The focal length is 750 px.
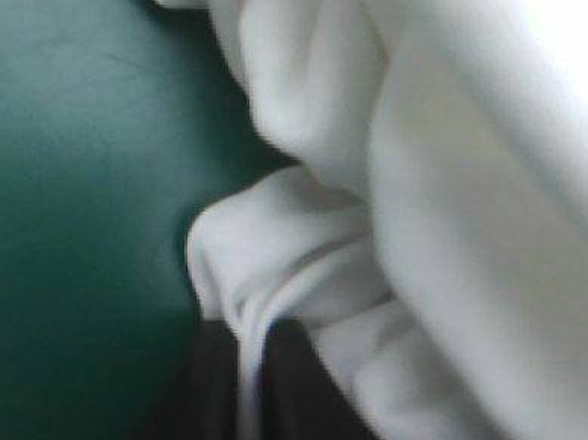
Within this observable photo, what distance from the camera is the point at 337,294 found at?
114mm

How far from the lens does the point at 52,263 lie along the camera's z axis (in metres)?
0.112

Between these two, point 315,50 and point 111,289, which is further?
point 111,289

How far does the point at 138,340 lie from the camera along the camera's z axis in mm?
116

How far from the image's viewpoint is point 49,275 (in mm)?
112

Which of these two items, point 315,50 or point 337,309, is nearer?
point 315,50

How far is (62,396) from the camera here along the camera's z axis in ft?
0.373

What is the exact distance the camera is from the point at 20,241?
0.111 meters

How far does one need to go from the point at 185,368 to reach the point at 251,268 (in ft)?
0.061

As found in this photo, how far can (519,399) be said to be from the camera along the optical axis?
8.9cm

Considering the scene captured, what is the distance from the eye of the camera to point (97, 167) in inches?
4.46

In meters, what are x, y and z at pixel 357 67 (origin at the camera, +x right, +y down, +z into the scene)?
(0.008, -0.018, 0.090)

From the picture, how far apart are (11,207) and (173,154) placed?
26 mm

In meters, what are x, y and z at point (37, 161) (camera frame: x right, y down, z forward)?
(-0.039, -0.009, 0.111)

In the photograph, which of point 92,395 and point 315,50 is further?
point 92,395

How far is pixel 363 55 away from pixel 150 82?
0.039m

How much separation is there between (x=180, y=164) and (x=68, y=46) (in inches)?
0.97

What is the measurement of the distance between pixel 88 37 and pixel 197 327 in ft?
0.157

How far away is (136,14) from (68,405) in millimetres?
61

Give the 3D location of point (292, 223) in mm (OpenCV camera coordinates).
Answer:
(0, 0, 113)

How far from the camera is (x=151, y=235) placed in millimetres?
116
